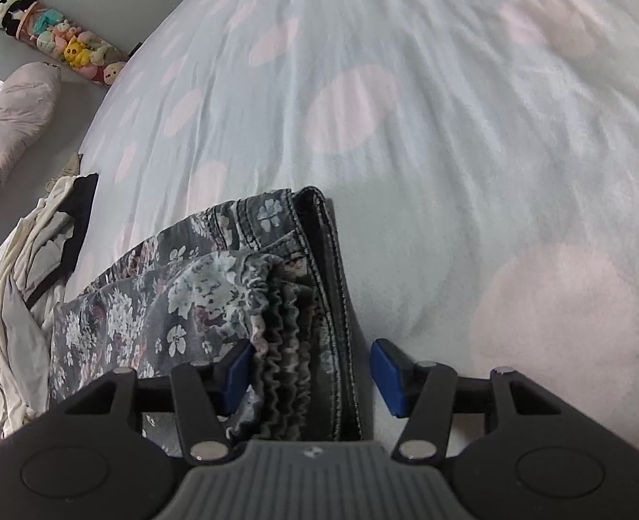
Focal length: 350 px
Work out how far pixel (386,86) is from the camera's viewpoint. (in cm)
19.1 cm
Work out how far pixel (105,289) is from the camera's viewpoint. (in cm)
29.8 cm
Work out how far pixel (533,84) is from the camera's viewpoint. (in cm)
13.4 cm
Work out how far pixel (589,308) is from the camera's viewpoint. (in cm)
9.7 cm
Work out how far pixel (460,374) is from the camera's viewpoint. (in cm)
12.2 cm
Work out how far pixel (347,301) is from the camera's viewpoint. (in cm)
15.1 cm
